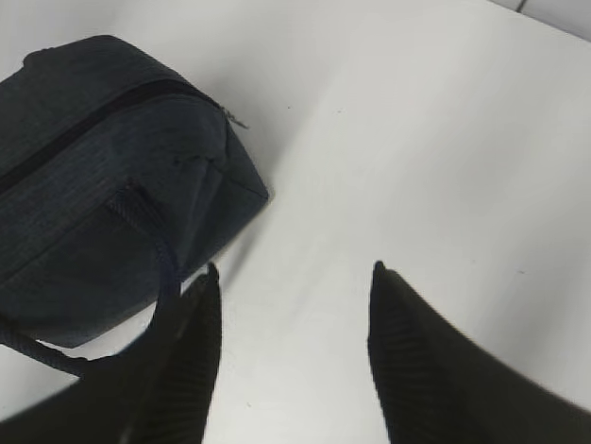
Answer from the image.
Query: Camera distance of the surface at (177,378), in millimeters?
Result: 82 millimeters
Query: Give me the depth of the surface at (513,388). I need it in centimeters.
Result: 7.2 centimeters
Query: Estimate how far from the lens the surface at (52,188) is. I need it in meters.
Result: 0.267 meters
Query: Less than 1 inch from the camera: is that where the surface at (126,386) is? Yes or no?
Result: no
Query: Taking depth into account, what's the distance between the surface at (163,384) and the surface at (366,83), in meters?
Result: 0.425 meters
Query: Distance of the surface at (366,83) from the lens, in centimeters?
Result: 45.5 centimeters
